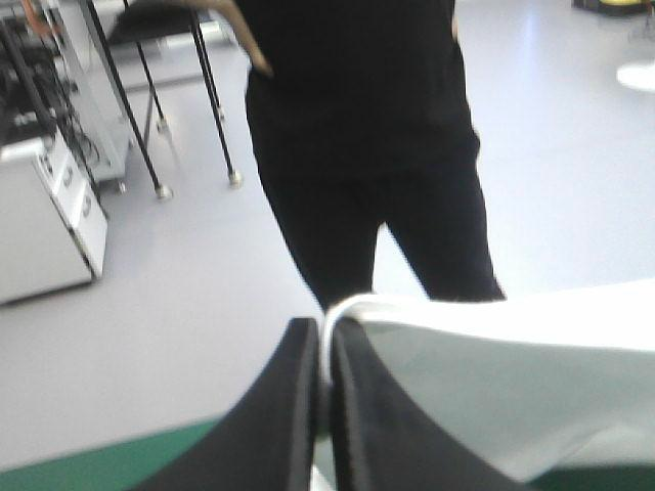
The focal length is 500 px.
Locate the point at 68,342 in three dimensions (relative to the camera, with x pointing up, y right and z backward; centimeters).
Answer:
(-45.1, -94.3, -188.6)

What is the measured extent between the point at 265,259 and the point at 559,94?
81.54 inches

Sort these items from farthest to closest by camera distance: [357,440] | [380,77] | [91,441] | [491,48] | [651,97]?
[491,48] > [651,97] > [91,441] > [380,77] > [357,440]

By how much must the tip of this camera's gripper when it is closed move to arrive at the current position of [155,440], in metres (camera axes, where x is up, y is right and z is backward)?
(-0.179, -0.162, -0.367)

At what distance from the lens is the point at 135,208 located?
105.16 inches

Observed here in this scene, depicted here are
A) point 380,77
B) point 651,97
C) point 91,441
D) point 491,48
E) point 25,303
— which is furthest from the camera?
point 491,48

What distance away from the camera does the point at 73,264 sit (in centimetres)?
203.4

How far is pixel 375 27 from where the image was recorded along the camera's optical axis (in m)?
0.626

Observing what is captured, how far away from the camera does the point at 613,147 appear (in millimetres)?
2460

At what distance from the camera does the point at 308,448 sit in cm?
7.6

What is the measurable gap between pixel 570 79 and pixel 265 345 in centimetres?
261.0

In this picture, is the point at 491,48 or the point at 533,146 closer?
the point at 533,146

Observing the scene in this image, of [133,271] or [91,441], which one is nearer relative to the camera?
[91,441]

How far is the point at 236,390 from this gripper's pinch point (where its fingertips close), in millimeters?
1610

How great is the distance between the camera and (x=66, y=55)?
7.671ft

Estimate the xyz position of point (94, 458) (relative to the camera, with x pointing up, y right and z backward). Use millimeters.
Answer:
(-224, -214, -479)

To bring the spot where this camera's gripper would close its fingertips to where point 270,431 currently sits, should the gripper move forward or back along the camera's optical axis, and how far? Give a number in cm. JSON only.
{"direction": "back", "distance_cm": 4.8}

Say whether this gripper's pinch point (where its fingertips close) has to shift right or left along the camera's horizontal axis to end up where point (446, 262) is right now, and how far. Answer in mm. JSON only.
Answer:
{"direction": "right", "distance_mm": 218}

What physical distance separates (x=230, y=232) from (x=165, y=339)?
0.671 m

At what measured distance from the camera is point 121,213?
2633mm

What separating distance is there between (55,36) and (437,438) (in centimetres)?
251.7

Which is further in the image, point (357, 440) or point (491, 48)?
point (491, 48)

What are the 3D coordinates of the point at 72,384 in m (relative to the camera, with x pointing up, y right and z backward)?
(-0.554, -0.847, -1.724)

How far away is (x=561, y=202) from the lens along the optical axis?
7.075 feet

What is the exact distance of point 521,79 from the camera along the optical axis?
3.293 m

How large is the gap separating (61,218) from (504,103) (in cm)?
244.2

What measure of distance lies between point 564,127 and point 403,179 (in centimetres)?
227.7
